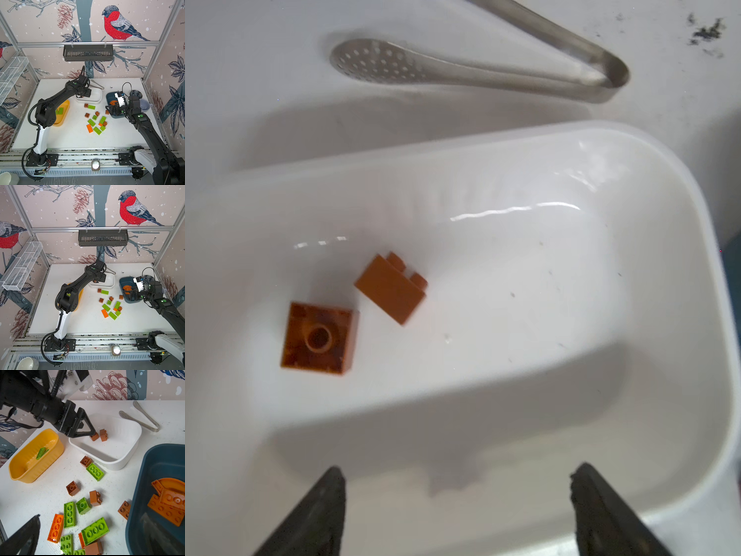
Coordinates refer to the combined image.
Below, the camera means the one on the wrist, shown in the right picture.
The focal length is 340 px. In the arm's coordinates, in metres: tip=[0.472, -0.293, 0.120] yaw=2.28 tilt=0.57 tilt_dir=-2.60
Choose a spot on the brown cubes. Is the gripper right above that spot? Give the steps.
Brown cubes: at (319, 337)
Going straight down, the gripper lands at: (435, 401)
Error right in the image ≈ -0.061 m
Error up in the image ≈ 0.035 m
Image right, in the arm's axes = (cos(yaw), sin(yaw)) = (cos(2.28), sin(2.28)) = (-0.651, 0.759)
Image up, in the arm's axes = (-sin(yaw), cos(yaw)) = (-0.759, -0.651)
Move = error right * image right + error up * image up = -0.061 * (-0.651, 0.759) + 0.035 * (-0.759, -0.651) = (0.013, -0.069) m
Target = tip + move = (0.472, -0.293) + (0.013, -0.069) = (0.485, -0.362) m
Length of the move = sqrt(0.013^2 + (-0.069)^2) = 0.070 m
Lined up (within 0.02 m)? 0.070 >= 0.02, so no
